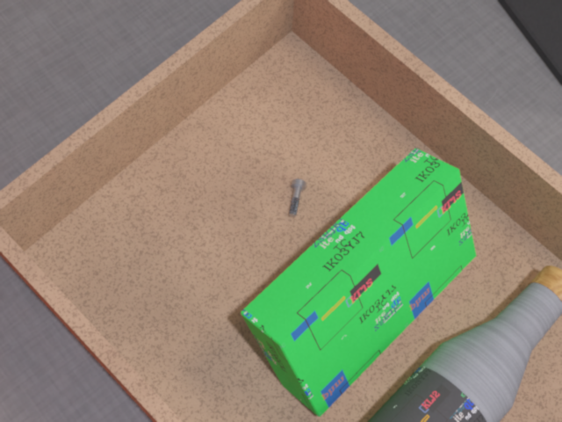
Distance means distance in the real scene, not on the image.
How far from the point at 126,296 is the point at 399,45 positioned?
0.27m

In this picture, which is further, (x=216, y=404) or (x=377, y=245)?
(x=216, y=404)

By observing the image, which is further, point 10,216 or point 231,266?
point 231,266

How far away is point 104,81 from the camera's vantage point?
666 millimetres

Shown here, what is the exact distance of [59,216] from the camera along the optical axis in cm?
60.9

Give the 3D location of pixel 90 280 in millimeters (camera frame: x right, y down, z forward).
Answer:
(-136, 49, 599)

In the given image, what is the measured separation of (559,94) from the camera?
67.4 centimetres

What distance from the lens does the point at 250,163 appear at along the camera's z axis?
63.8 cm

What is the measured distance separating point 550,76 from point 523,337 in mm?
243

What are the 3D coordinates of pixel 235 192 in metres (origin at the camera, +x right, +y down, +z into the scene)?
(-0.034, -0.014, 0.629)

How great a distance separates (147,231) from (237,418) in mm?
151

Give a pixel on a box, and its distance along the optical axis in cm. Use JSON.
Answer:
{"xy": [363, 280], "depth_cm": 51.5}

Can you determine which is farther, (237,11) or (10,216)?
(237,11)

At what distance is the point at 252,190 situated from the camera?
2.066 feet

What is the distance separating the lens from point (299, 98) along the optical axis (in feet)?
2.17

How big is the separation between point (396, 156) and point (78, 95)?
0.25 metres

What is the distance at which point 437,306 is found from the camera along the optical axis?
599 mm

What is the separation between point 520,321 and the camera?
54.9 cm
